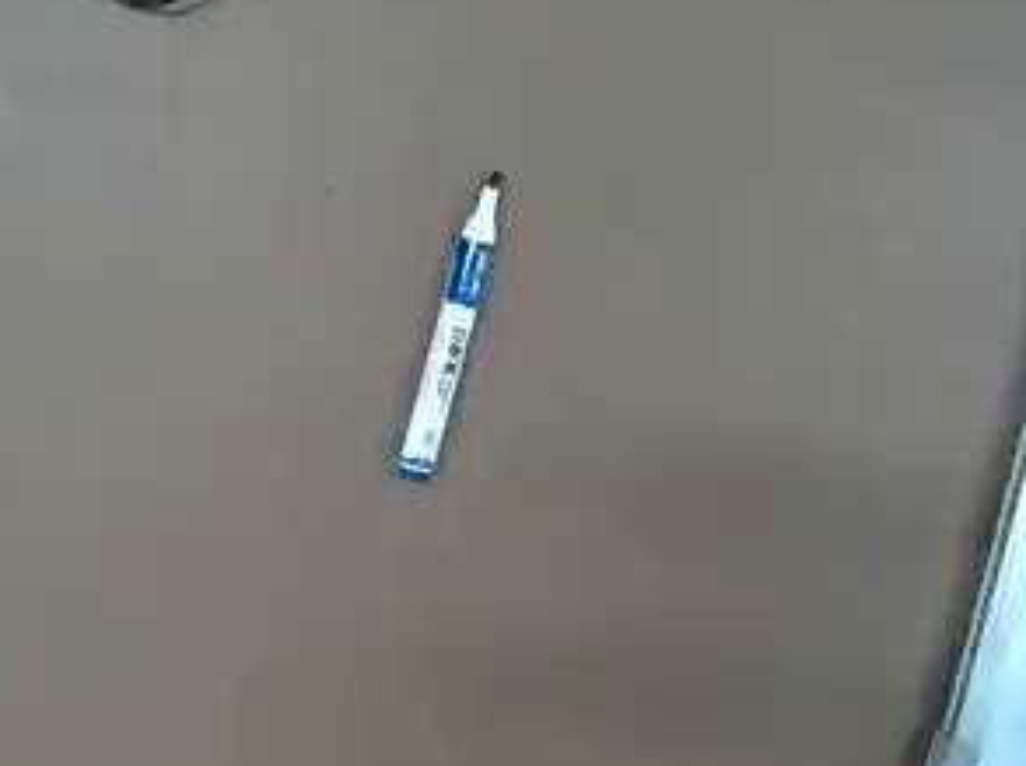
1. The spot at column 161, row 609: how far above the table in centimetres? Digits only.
0.0
